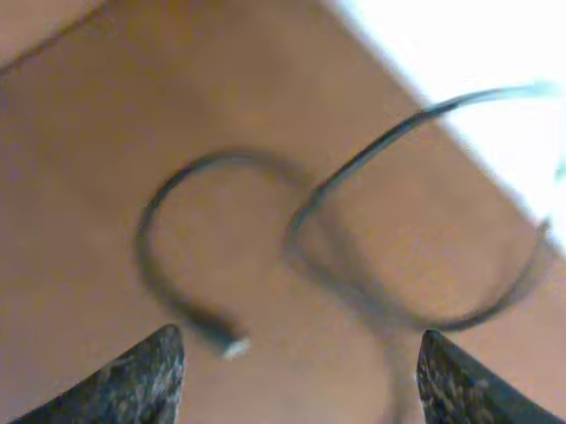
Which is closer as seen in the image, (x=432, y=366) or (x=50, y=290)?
(x=432, y=366)

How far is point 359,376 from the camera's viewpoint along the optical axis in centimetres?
26.7

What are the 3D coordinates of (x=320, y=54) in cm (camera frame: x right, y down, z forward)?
(3.0, -12.8, 30.9)

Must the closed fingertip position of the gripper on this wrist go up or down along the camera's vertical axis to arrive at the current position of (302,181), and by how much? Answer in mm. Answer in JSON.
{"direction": "up", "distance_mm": 57}

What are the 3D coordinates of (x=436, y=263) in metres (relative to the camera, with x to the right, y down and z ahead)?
(0.118, 0.039, 0.286)

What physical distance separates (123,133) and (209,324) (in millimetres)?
151

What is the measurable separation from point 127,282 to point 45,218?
0.07 m

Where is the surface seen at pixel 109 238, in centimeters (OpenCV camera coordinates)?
(-12.0, 1.8, 27.2)

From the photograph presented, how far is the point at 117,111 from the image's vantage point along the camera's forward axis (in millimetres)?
289

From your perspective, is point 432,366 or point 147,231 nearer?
point 432,366

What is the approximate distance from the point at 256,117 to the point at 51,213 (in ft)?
0.52

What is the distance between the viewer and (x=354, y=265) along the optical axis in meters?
0.28

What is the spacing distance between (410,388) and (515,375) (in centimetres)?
8.4

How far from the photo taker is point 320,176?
291 millimetres

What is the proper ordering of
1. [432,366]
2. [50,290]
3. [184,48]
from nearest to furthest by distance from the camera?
1. [432,366]
2. [50,290]
3. [184,48]

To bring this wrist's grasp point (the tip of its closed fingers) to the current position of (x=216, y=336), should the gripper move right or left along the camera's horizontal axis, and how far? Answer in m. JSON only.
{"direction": "left", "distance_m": 0.051}

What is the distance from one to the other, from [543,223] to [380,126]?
0.511ft

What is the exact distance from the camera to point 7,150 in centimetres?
27.8

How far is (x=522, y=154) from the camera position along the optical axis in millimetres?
307

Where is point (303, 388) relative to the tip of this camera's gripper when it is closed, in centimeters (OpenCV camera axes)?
(0.9, 8.8, 16.8)

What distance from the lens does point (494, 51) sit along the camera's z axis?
264 millimetres

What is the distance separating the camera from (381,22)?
0.32 metres

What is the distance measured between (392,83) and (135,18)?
209 millimetres

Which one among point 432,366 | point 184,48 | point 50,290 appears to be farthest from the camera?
point 184,48

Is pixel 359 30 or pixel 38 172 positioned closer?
pixel 38 172

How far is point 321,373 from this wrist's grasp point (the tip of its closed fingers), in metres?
0.19

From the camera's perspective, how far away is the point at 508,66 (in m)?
0.26
